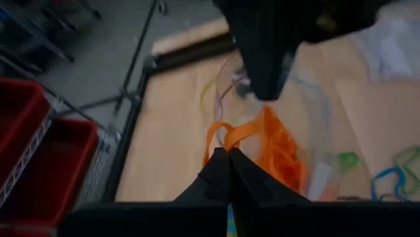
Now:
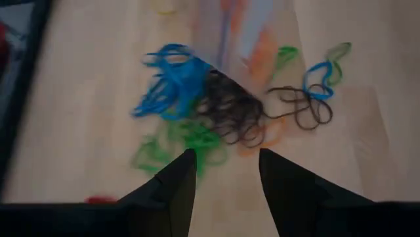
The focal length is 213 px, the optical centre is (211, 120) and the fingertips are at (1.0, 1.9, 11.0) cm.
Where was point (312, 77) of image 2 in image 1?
[380, 184]
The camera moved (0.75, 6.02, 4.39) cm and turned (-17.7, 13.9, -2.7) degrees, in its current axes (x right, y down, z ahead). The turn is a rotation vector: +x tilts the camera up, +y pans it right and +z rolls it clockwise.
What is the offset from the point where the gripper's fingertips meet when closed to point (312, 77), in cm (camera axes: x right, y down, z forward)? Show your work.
Same point in image 1: (380, 184)
Lens distortion: small
With the camera's turn undone = (380, 184) rotated by (17.7, -13.9, 2.7) degrees = (302, 118)
Parallax in y = 118 - 77 = 41 px
Pixels from centre = 118 - 120 = -2 px
Depth = (focal length × move down - pixels from centre × move ahead) / parallax = (213 × 6.02 - (-2) × 4.39) / 41 = (1282.26 - (-8.78)) / 41 = 1291.04 / 41 = 31.5 cm
Right of the camera = (x - centre x) × depth / focal length = (312 - 211) × 31.5 / 213 = 14.9 cm
Down from the camera = (y - centre y) × depth / focal length = (77 - 120) × 31.5 / 213 = -6.4 cm
Offset = (right, down, depth) - fingertips = (14.9, -6.4, 31.5) - (1.0, 1.9, 11.0) = (13.9, -8.3, 20.5) cm
Between the fingers? no
